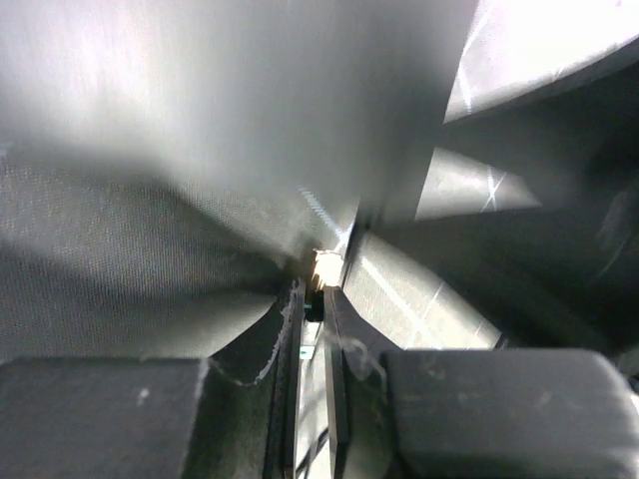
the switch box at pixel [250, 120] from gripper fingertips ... 7 cm
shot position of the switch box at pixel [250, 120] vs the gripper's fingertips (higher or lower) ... higher
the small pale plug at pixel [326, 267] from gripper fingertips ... 1 cm
